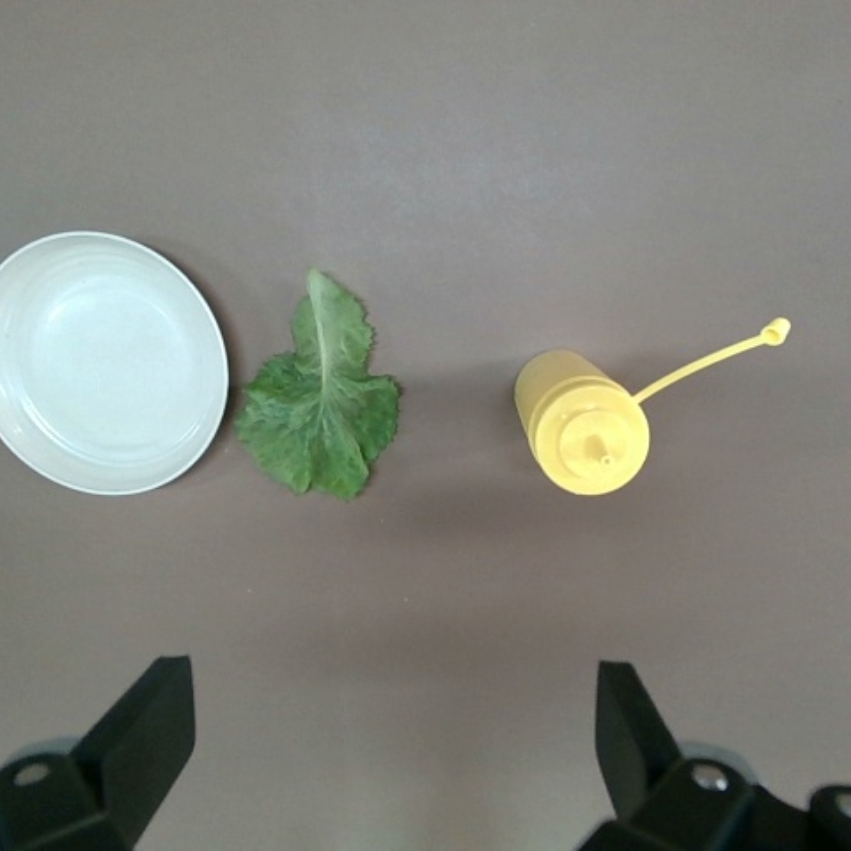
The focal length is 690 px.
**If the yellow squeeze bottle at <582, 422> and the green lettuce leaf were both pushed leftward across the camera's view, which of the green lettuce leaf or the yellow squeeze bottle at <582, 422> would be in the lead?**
the green lettuce leaf

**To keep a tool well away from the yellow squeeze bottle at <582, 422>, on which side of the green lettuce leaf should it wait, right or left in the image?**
left

